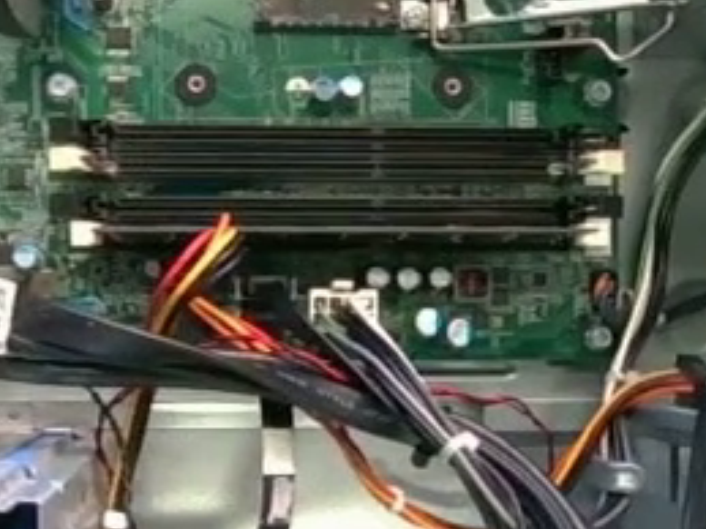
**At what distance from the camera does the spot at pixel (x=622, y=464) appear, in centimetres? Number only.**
29.1

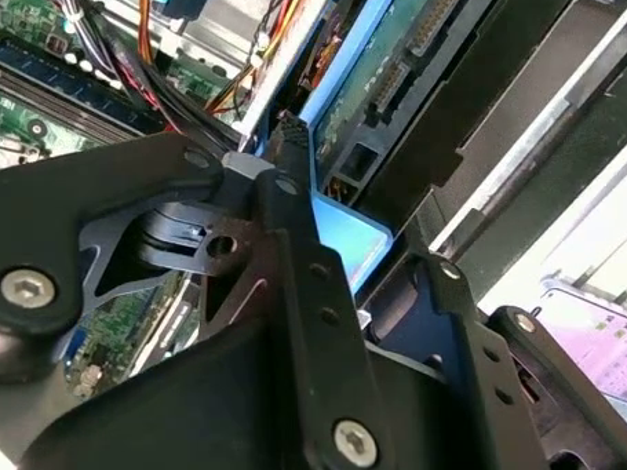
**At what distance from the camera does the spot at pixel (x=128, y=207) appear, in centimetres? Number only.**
9.0

